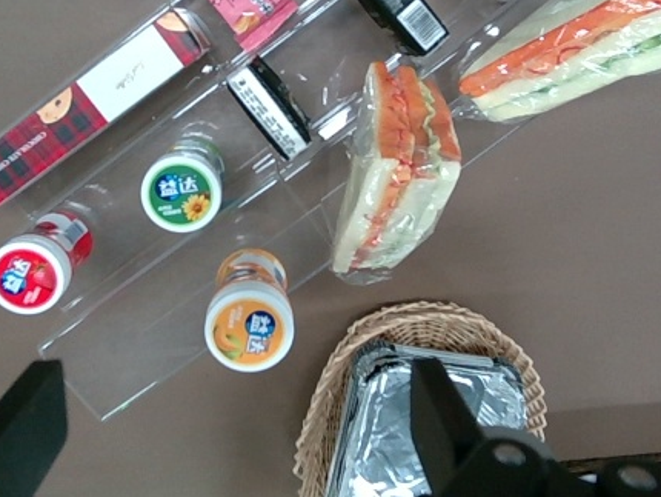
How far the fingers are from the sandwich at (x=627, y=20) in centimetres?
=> 29.6
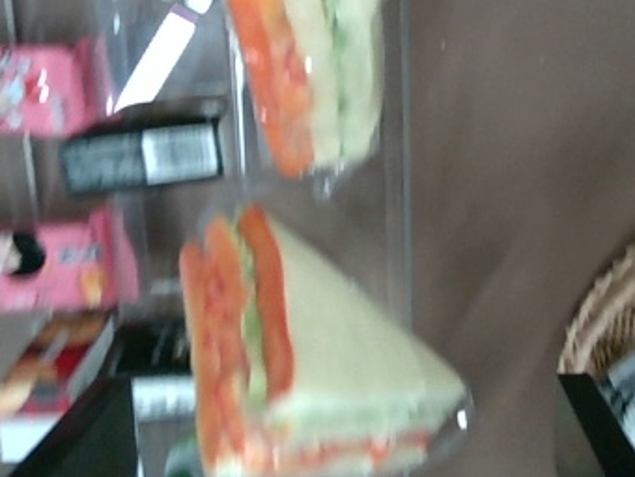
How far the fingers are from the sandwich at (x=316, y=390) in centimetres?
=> 9.2
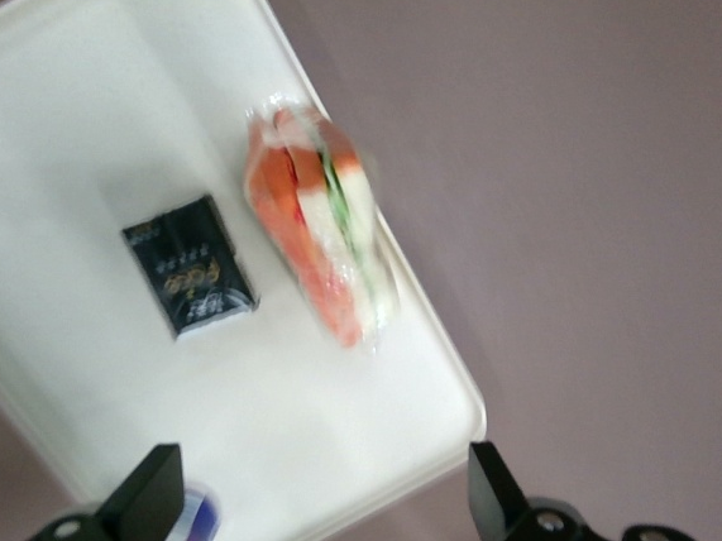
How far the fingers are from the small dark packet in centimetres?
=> 16.9
